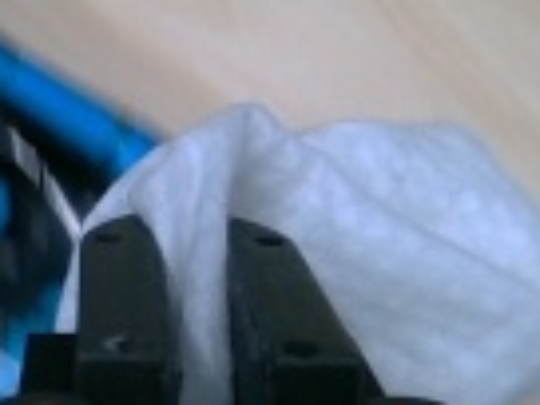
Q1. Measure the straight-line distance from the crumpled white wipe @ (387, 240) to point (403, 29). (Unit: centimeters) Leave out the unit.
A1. 8.2

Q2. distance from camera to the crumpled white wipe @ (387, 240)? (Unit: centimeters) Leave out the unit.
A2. 10.6

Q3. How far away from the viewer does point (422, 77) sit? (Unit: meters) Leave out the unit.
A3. 0.171

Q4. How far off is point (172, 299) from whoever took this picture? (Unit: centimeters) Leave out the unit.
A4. 8.8

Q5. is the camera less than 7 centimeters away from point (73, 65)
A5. no

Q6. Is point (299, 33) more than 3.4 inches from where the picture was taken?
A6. yes

